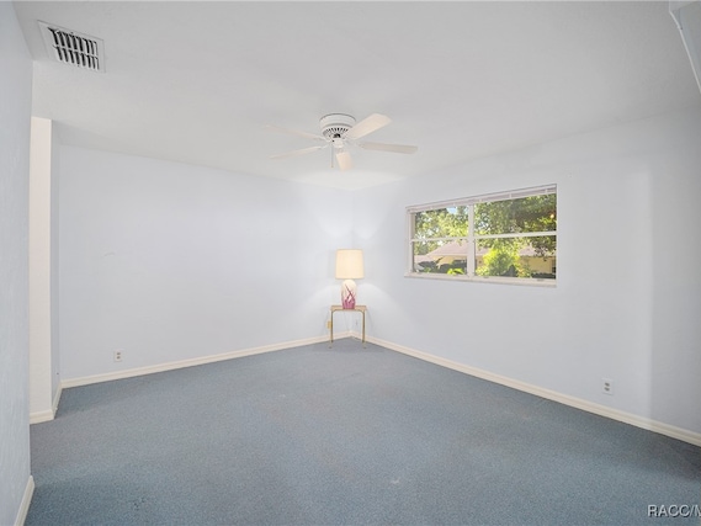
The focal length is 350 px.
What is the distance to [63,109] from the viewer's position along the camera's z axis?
2.54m

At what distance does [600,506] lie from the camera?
6.20 ft

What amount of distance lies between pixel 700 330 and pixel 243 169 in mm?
4508

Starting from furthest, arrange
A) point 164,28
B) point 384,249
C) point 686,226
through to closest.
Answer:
point 384,249, point 686,226, point 164,28

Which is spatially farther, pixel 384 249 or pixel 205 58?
pixel 384 249

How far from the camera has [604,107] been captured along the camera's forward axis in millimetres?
2557

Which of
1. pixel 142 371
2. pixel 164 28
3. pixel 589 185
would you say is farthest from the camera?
pixel 142 371

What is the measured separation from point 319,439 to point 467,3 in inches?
107

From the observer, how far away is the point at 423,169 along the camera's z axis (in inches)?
168

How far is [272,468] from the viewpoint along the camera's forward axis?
216 cm

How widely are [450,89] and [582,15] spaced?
0.77 meters

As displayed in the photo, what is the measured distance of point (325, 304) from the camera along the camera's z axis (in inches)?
210

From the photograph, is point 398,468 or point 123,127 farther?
point 123,127

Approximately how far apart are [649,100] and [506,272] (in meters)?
1.85

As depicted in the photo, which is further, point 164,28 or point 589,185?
point 589,185

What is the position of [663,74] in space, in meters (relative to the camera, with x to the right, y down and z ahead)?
(1.86, -1.12, 2.10)

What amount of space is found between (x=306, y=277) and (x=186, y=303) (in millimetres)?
1672

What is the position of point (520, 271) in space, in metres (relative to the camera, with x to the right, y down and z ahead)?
(1.76, 0.09, 3.63)

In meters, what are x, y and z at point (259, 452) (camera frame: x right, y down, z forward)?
(-0.62, 1.28, 2.33)

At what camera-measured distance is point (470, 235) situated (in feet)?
13.5

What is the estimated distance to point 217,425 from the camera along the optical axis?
2692mm

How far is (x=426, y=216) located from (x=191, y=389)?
342cm

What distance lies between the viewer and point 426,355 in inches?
174
